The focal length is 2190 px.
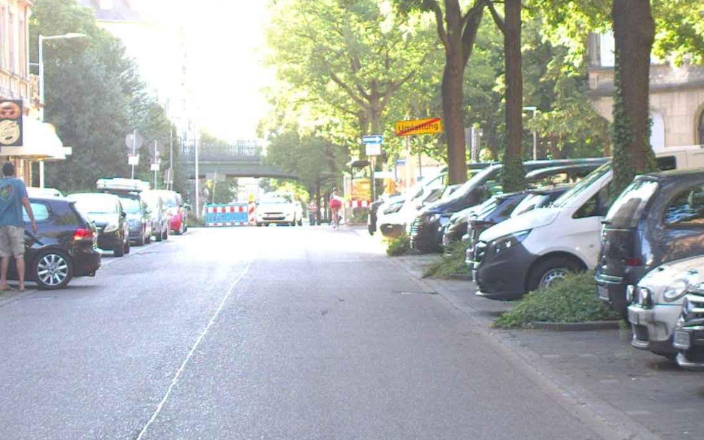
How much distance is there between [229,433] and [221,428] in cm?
29

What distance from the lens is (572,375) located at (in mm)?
17495

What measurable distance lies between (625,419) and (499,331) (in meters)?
8.45

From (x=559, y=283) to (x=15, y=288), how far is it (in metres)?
10.5

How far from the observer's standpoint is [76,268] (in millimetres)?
33968

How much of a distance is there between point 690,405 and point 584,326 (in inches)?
281

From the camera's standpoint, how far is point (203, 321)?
24.2 metres

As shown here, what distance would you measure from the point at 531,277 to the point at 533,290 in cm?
21

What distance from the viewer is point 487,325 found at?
2393 centimetres

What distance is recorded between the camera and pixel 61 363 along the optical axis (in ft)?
62.3

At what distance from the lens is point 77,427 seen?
13.9 metres

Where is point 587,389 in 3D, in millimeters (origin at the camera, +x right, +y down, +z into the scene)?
(1767, 1262, 16433)

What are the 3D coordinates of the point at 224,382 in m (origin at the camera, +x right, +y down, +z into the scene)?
(-0.99, 1.25, 16.92)

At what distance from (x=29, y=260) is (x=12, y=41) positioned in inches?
1380

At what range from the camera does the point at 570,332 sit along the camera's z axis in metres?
21.9

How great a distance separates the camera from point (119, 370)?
59.6 ft

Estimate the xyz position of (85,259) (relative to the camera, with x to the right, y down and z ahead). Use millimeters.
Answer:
(-4130, 615, 33975)

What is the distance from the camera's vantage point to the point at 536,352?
65.9 ft
